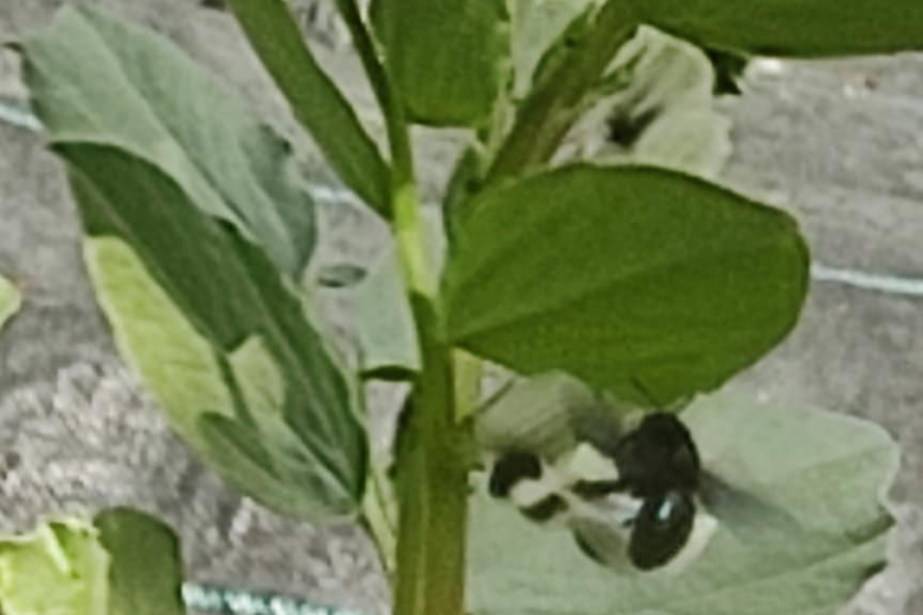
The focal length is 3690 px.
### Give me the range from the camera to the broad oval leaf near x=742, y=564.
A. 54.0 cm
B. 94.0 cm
A. 54.0 cm

